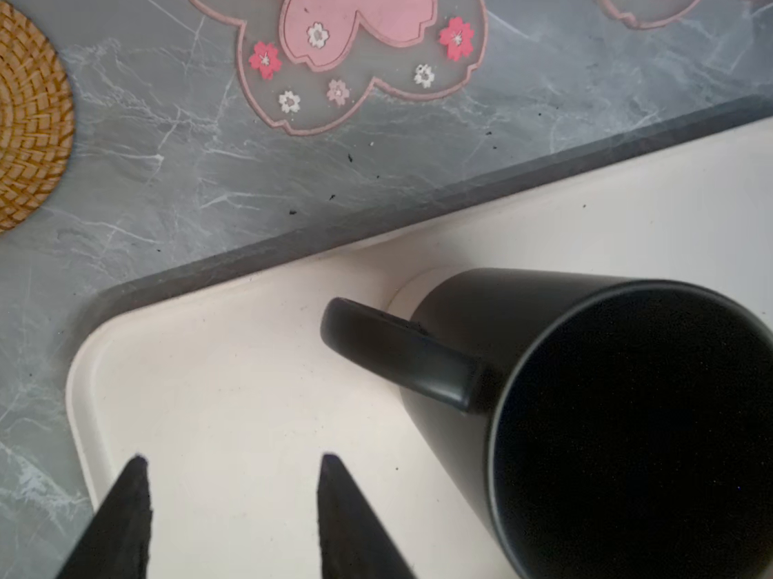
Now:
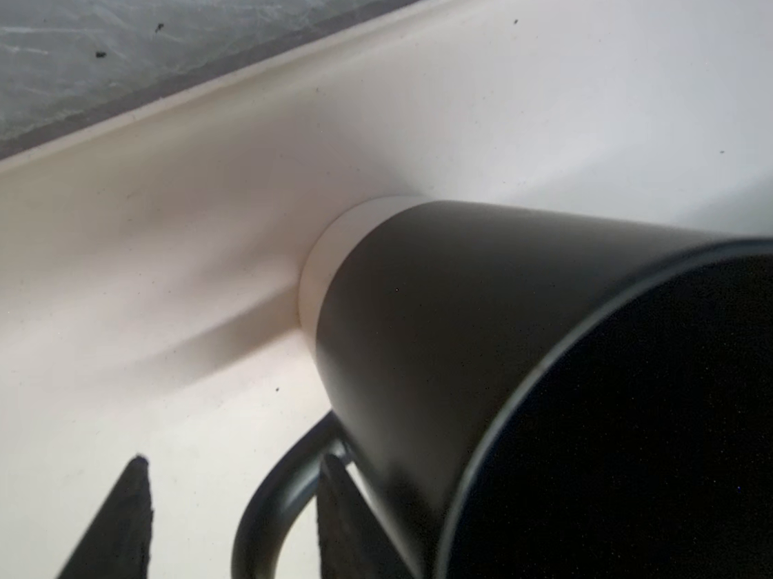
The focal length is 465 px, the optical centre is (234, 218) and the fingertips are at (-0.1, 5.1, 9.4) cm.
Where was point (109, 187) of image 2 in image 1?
[289, 301]
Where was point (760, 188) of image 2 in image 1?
out of view
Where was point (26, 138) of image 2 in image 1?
[238, 263]
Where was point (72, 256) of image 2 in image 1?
[258, 345]
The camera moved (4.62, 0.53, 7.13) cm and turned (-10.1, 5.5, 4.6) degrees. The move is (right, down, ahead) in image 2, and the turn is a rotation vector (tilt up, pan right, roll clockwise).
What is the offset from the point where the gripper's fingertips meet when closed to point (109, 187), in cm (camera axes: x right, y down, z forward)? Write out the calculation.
In image 1: (289, 301)
Lens distortion: small
Corrected for the turn = (289, 301) rotated by (10.1, -5.5, -4.6) degrees = (247, 215)
Disparity in x = 247 - 109 = 138 px
Pixels from centre = 247 - 234 = 13 px
Depth = (focal length * move right - pixels from centre * move ahead) / disparity = (465 * 4.62 - 13 * 7.13) / 138 = (2148.3 - 92.69) / 138 = 2055.61 / 138 = 14.9 cm
Right of the camera = (x - centre x) * depth / focal length = (109 - 234) * 14.9 / 465 = -4.0 cm
Down from the camera = (y - centre y) * depth / focal length = (187 - 218) * 14.9 / 465 = -1.0 cm
From the fingertips = (right, down, depth) - fingertips = (-4.0, -1.0, 14.9) - (-0.1, 5.1, 9.4) = (-3.9, -6.1, 5.5) cm
Between the fingers? no
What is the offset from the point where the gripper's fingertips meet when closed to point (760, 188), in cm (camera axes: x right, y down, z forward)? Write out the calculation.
In image 1: out of view, so can't triangulate
Estimated depth ~ 19.0 cm
Right of the camera ~ 21.6 cm
Down from the camera ~ -1.1 cm
From the fingertips = (right, down, depth) - fingertips = (21.6, -1.1, 19.0) - (-0.1, 5.1, 9.4) = (21.7, -6.2, 9.6) cm
Between the fingers? no
